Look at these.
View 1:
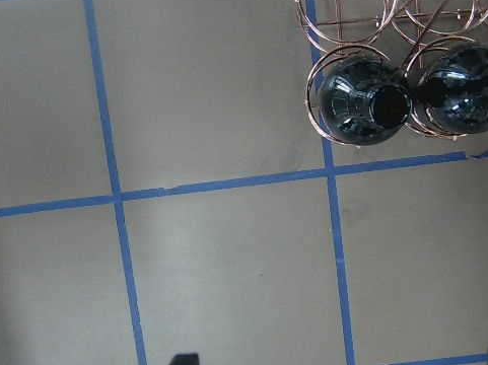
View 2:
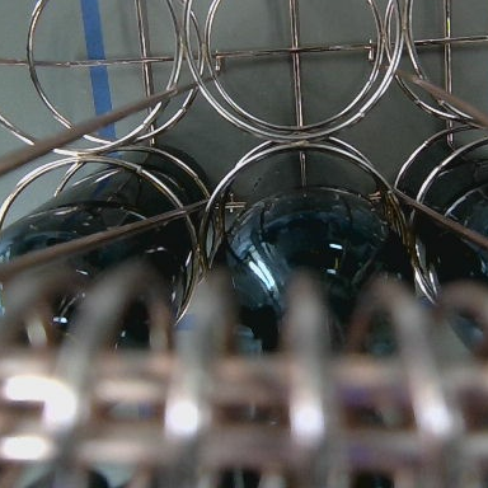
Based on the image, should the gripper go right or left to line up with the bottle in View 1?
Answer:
Right.
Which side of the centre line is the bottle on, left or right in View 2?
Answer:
Right.
